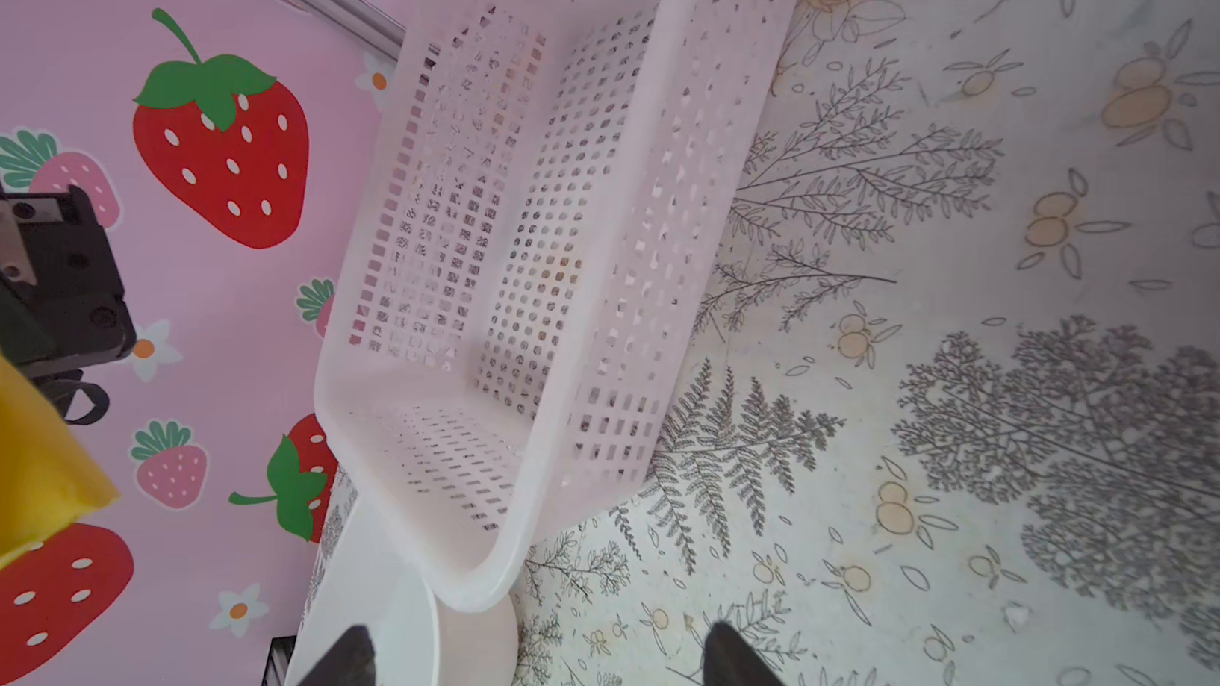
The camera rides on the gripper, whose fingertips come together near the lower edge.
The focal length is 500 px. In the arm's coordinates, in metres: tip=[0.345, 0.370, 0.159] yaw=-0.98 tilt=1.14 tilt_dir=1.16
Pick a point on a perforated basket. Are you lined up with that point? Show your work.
Perforated basket: at (605, 243)
Where the gripper would land if lowered vertically: (835, 627)
Gap right in the picture ≈ -0.003 m
Gap up in the picture ≈ 0.105 m
Picture right, in the arm's axes = (cos(yaw), sin(yaw)) = (cos(-0.98), sin(-0.98)) = (0.557, -0.830)
Picture up, in the arm's axes = (-sin(yaw), cos(yaw)) = (0.830, 0.557)
Move = gap right * picture right + gap up * picture up = -0.003 * (0.557, -0.830) + 0.105 * (0.830, 0.557) = (0.085, 0.061) m
Goal = tip + move = (0.345, 0.370) + (0.085, 0.061) = (0.430, 0.431) m
Distance to move = sqrt(0.085^2 + 0.061^2) = 0.105 m
Lined up (within 0.02 m)? 0.105 >= 0.02, so no
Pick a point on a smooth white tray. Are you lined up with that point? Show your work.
Smooth white tray: at (403, 678)
Where the gripper would land if lowered vertically: (835, 627)
Gap right in the picture ≈ -0.327 m
Gap up in the picture ≈ -0.043 m
Picture right, in the arm's axes = (cos(yaw), sin(yaw)) = (cos(-0.98), sin(-0.98)) = (0.557, -0.830)
Picture up, in the arm's axes = (-sin(yaw), cos(yaw)) = (0.830, 0.557)
Move = gap right * picture right + gap up * picture up = -0.327 * (0.557, -0.830) + (-0.043) * (0.830, 0.557) = (-0.218, 0.247) m
Goal = tip + move = (0.345, 0.370) + (-0.218, 0.247) = (0.127, 0.617) m
Distance to move = sqrt((-0.218)^2 + 0.247^2) = 0.329 m
Lined up (within 0.02 m)? 0.329 >= 0.02, so no
